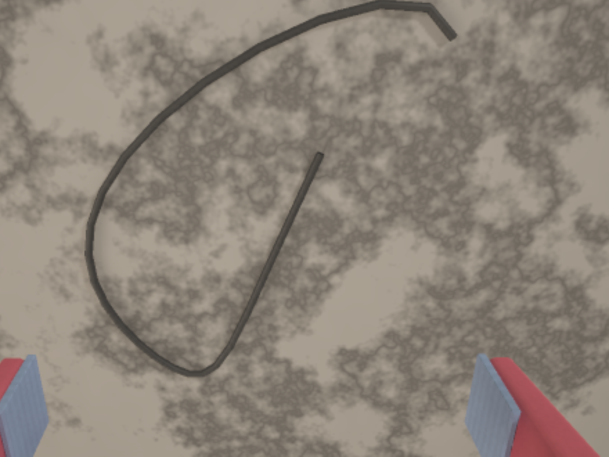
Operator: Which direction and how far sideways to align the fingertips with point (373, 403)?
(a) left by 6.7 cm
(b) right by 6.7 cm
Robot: b
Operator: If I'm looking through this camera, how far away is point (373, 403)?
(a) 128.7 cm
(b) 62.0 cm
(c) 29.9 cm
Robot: c
